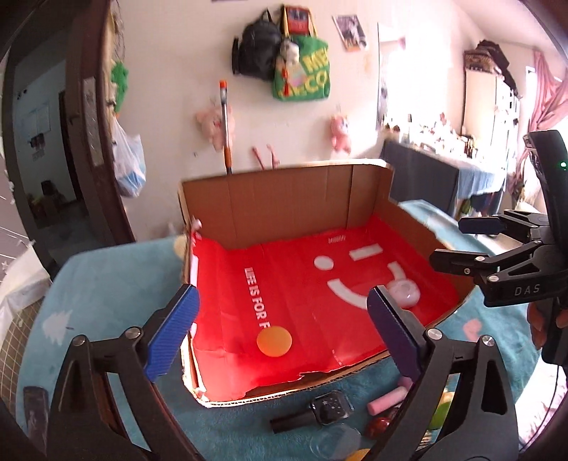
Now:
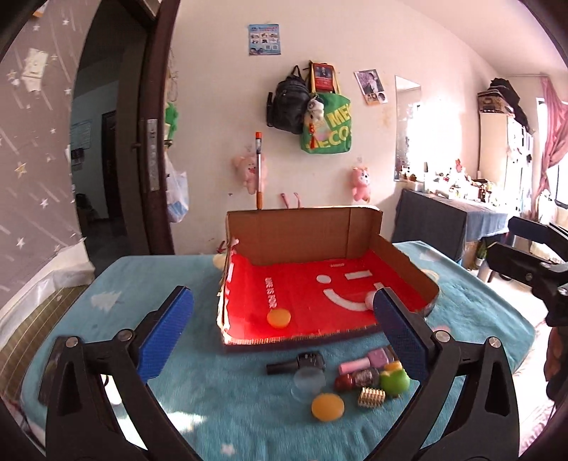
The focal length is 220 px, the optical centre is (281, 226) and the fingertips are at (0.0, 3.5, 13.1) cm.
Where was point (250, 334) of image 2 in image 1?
[239, 381]
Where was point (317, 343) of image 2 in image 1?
[336, 377]
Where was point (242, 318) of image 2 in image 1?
[222, 349]
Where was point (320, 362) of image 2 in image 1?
[344, 406]
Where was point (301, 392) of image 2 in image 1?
[327, 450]
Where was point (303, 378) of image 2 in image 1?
[328, 437]
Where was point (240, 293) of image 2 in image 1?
[213, 302]
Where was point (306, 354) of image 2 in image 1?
[324, 398]
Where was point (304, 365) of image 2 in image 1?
[325, 417]
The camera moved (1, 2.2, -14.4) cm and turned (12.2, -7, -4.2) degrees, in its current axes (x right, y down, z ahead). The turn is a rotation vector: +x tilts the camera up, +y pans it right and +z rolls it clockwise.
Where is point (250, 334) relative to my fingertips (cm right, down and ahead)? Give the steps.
In image 1: (239, 381)
Lens distortion: too large to triangulate
Depth ~ 29.5 cm
Right of the camera ~ -4.6 cm
Down from the camera ~ 16.1 cm
Offset = (right, down, depth) - fingertips = (-4.6, 16.1, 29.5) - (0.0, 3.5, 13.1) = (-4.6, 12.6, 16.4) cm
If I closed now, would that point be between the fingertips? no
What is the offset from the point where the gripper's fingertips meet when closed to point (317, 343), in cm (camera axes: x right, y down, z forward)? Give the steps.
In image 1: (336, 377)
Lens distortion: too large to triangulate
Depth ~ 27.7 cm
Right of the camera ~ 5.1 cm
Down from the camera ~ 16.7 cm
Offset = (right, down, depth) - fingertips = (5.1, 16.7, 27.7) - (0.0, 3.5, 13.1) = (5.1, 13.2, 14.6) cm
If I closed now, would that point be between the fingertips? no
